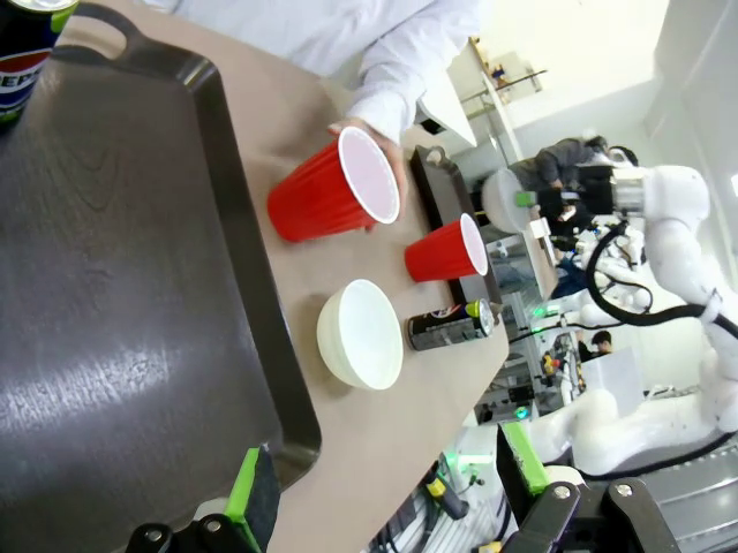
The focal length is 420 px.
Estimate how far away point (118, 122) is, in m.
0.272
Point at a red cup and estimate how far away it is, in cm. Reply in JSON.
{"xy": [341, 190], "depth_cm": 34.8}
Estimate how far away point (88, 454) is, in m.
0.202
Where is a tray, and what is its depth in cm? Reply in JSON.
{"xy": [150, 362], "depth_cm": 26.1}
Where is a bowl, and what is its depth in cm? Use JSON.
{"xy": [360, 334], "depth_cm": 42.7}
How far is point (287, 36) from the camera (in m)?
0.520
